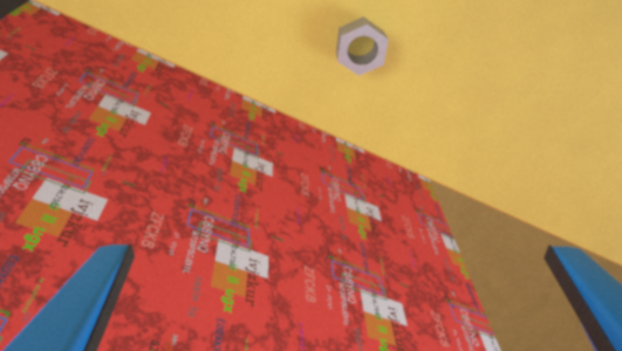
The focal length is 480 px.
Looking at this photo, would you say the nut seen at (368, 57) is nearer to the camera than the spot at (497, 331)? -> Yep
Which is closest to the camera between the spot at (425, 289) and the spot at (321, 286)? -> The spot at (321, 286)
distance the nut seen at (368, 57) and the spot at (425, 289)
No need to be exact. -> Approx. 48 cm
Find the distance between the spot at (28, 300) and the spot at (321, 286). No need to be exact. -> Approx. 30 cm
